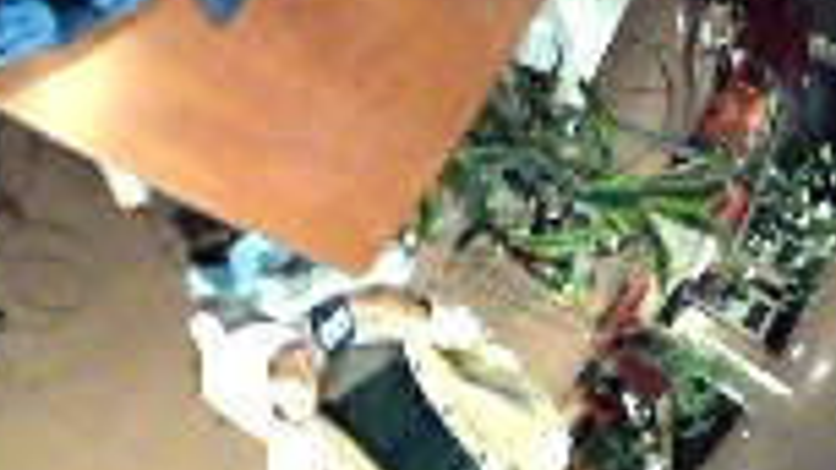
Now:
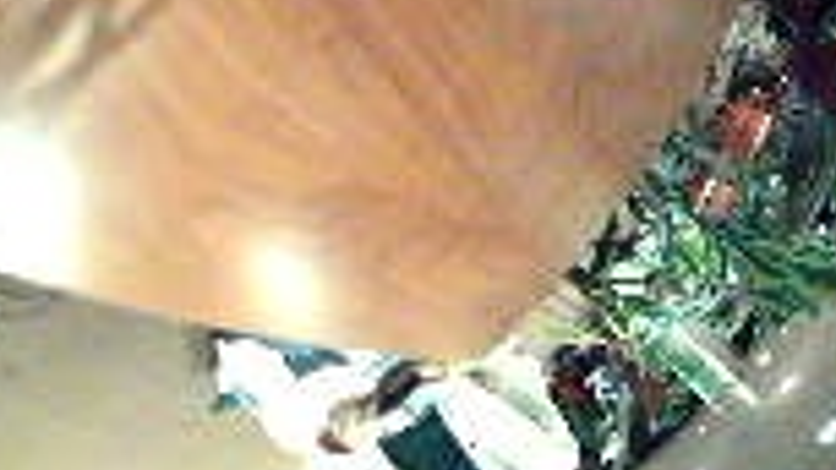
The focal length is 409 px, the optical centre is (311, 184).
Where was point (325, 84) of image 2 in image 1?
[161, 66]
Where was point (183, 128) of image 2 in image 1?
[111, 83]
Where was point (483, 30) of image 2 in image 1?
[232, 38]
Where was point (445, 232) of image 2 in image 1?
[253, 141]
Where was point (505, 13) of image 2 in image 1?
[243, 29]
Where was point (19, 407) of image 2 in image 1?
[43, 427]
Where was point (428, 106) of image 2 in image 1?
[213, 73]
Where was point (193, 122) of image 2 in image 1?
[115, 81]
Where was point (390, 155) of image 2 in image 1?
[200, 95]
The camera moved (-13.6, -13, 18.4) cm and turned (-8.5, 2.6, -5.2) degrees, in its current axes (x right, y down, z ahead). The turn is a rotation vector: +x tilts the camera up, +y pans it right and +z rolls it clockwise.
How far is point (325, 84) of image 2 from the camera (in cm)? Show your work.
Match in image 1: (161, 66)
Lens distortion: too large to triangulate
Depth by eye ≈ 12.2 cm
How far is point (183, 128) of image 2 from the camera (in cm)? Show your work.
Match in image 1: (111, 83)
Lens distortion: too large to triangulate
Depth by eye ≈ 10.8 cm
